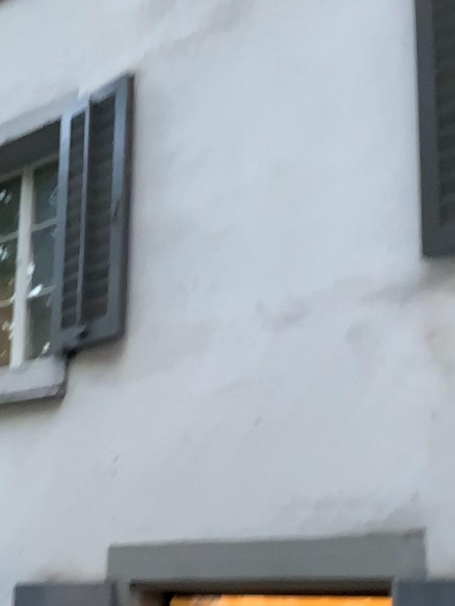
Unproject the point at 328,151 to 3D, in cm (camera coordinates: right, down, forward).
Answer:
(42, -63, 420)

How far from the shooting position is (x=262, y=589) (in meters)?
3.95

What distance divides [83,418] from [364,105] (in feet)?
6.40

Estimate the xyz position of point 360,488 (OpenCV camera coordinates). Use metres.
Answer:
(0.49, 0.69, 3.63)

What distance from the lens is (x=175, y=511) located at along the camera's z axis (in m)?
4.19

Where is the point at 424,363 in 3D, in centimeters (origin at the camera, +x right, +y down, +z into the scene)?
(72, 22, 360)

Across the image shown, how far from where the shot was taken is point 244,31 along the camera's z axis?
4730mm

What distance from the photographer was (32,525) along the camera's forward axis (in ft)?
15.5

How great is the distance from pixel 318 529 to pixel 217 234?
1.47 meters

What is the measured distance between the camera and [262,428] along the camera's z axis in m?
4.02

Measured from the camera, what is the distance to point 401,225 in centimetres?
386

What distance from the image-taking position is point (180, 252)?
4.63 meters

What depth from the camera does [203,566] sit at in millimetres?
4021

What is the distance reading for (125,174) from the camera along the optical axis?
4.93 meters
